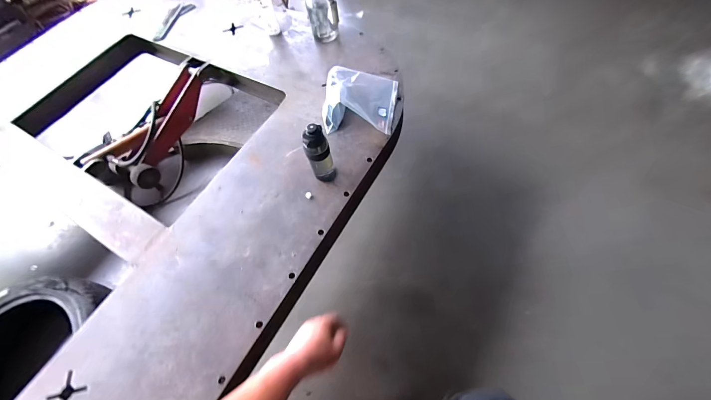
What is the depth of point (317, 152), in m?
0.954
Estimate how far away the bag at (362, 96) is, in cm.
118.5
